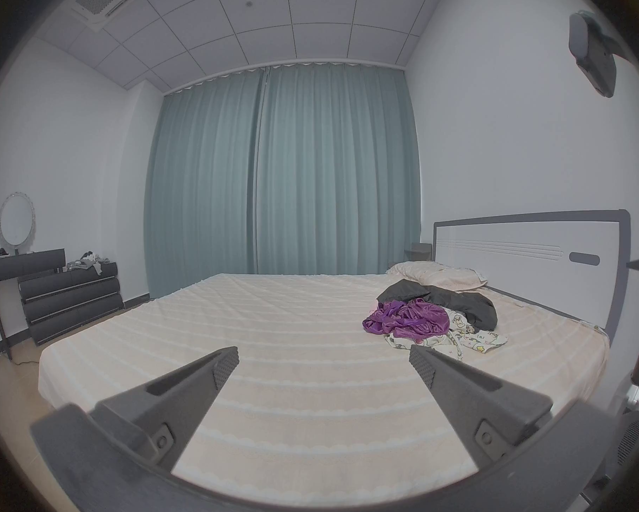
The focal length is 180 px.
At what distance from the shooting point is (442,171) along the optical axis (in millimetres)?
1339

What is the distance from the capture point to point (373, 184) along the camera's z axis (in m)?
1.727

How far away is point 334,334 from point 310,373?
0.657ft

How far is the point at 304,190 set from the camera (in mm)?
1736

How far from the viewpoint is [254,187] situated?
1.735 m

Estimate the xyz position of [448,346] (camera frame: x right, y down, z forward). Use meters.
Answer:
(0.346, 0.244, 0.395)

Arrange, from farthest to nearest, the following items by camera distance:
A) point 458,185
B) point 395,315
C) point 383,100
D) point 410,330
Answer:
point 383,100 > point 458,185 > point 395,315 > point 410,330

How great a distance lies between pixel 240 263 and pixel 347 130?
1.764 m

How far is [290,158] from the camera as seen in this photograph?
5.596ft

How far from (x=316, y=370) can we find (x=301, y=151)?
1871mm

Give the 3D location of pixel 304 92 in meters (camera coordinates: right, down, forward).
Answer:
(-0.179, -1.835, 1.635)

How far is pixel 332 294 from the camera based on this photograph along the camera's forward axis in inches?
38.82

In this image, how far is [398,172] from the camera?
174.0cm

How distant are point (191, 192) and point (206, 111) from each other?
3.444 feet

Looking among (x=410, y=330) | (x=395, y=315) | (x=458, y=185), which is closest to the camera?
(x=410, y=330)

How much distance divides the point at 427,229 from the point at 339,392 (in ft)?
5.846

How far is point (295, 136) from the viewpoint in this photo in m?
1.683

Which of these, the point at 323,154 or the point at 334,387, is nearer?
the point at 334,387

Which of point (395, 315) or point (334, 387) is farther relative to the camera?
point (395, 315)

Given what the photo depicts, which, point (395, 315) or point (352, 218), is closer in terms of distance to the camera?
point (395, 315)

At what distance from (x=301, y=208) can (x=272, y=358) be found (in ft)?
4.955

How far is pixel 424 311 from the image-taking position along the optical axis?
501 millimetres

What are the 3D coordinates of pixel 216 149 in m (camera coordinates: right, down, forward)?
(-1.141, -1.175, 1.689)
